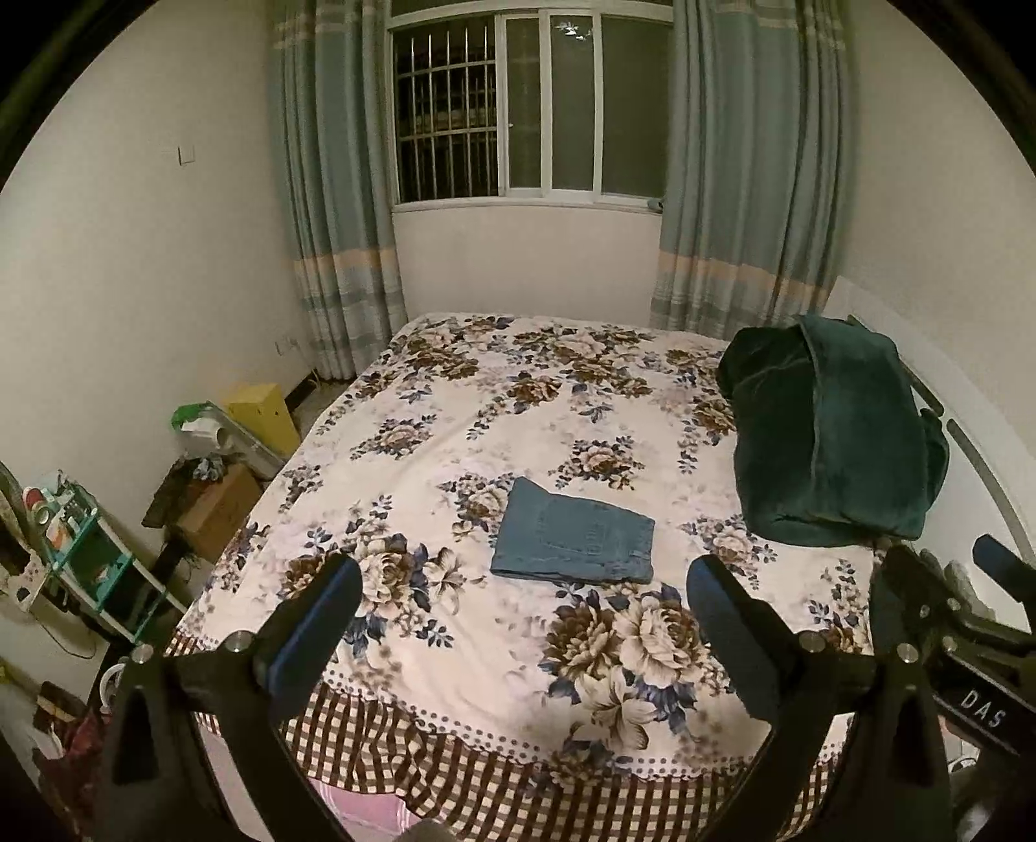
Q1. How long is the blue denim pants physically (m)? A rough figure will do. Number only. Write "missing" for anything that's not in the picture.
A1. 0.33

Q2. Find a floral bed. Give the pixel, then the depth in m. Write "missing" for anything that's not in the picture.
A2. (491,655), 0.62 metres

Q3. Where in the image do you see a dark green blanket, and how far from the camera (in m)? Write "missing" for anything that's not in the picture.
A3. (835,434), 0.73 metres

